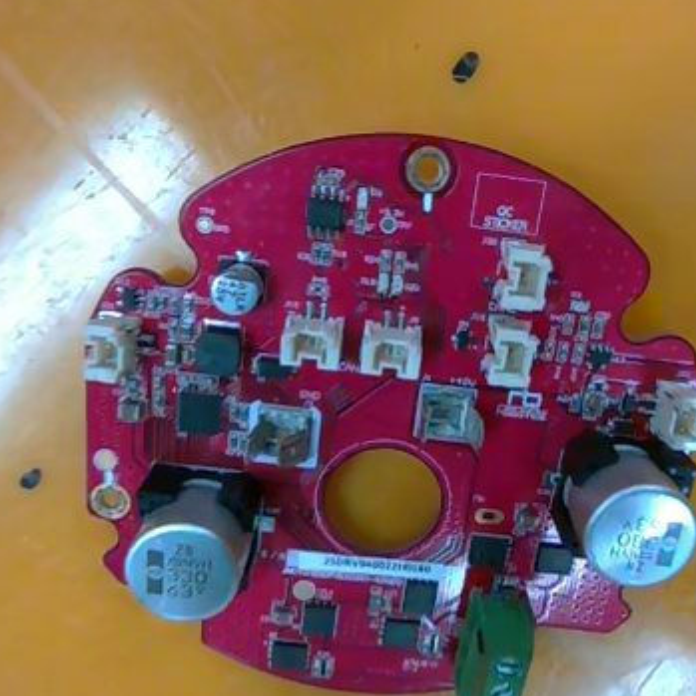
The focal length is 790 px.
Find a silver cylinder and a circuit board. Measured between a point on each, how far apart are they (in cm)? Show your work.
Silver cylinder: at (192, 555), depth ~ 10.6 cm
Circuit board: at (477, 322), depth ~ 11.2 cm
Gap across the image ~ 5.1 cm
Depth gap = 11.2 - 10.6 = 0.6 cm
Total distance = sqrt(gap across the image**2 + depth gap**2) = sqrt(5.1**2 + 0.6**2) = 5.1 cm
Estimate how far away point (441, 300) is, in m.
0.111
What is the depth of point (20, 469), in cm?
12.6
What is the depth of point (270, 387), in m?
0.115
